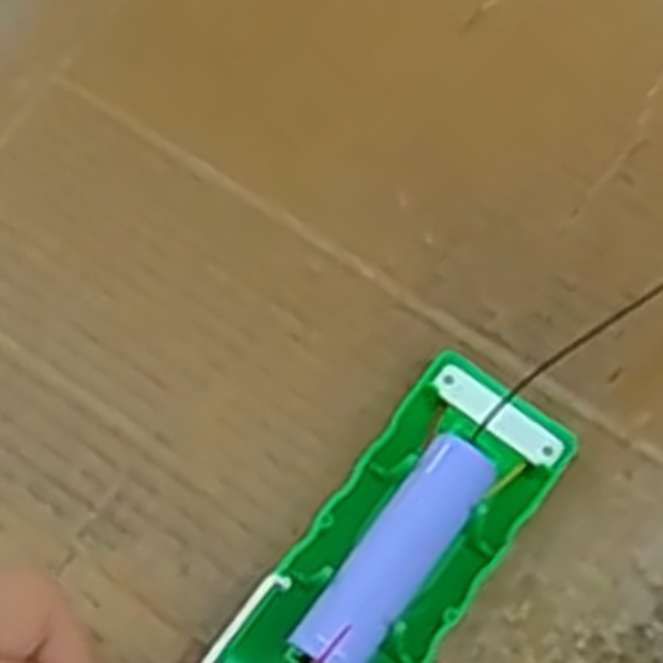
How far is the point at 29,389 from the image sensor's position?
1.189 ft

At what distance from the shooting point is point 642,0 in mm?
412

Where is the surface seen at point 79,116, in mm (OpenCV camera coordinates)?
(-74, -63, 390)

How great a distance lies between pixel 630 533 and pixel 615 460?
2.0 centimetres

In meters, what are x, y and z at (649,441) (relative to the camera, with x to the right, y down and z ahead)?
(0.083, 0.029, 0.372)

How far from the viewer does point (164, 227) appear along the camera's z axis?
378mm

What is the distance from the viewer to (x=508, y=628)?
352mm

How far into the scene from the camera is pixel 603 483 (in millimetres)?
368

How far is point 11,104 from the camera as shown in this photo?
38.8cm

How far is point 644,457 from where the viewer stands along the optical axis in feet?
1.214

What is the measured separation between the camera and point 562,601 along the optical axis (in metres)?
0.354

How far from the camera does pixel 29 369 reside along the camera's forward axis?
0.364m

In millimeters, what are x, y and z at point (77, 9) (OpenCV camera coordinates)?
(-77, -97, 400)
